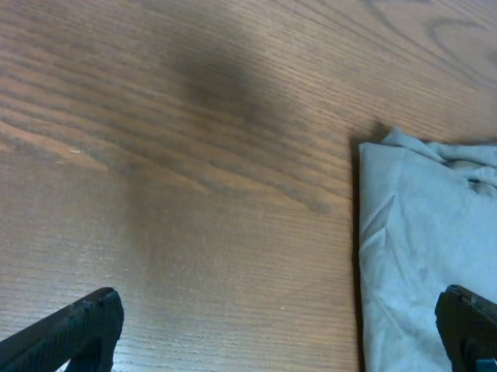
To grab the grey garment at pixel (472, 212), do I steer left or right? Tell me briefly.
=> Pretty sure it's right.
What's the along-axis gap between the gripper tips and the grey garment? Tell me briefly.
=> Estimated 22.7 cm.
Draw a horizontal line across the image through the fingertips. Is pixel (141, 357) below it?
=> Yes.
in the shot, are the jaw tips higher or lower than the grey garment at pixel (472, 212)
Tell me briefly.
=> The jaw tips are lower in the shot.
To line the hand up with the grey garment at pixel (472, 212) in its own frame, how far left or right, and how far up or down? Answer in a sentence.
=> It's 19.7 cm to the right and 10.3 cm down in the gripper's frame.
